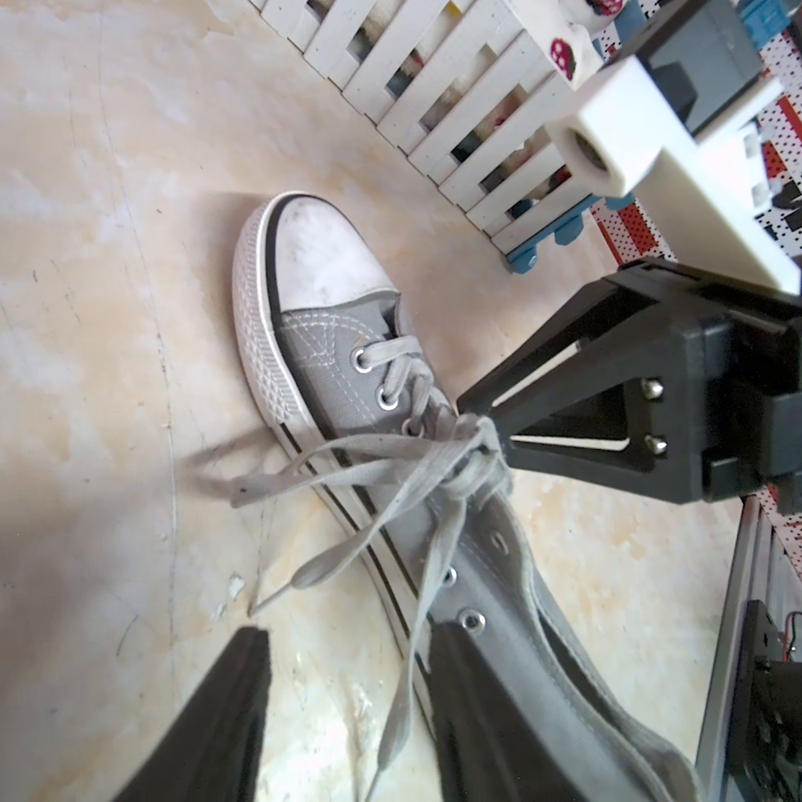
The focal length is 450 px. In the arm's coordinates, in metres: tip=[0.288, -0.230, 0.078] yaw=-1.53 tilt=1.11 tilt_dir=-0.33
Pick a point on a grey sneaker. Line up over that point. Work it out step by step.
Grey sneaker: at (403, 463)
Going straight down, the gripper lands at: (221, 659)
Offset right in the picture: about 0.037 m
Offset up in the picture: about 0.054 m
Picture right, in the arm's axes = (cos(yaw), sin(yaw)) = (cos(-1.53), sin(-1.53)) = (0.041, -0.999)
Picture up, in the arm's axes = (-sin(yaw), cos(yaw)) = (0.999, 0.041)
Move = offset right * picture right + offset up * picture up = 0.037 * (0.041, -0.999) + 0.054 * (0.999, 0.041) = (0.055, -0.035) m
Target = tip + move = (0.288, -0.230) + (0.055, -0.035) = (0.343, -0.265) m
Length of the move = sqrt(0.055^2 + (-0.035)^2) = 0.065 m
Already lined up (within 0.02 m)? 0.065 >= 0.02, so no
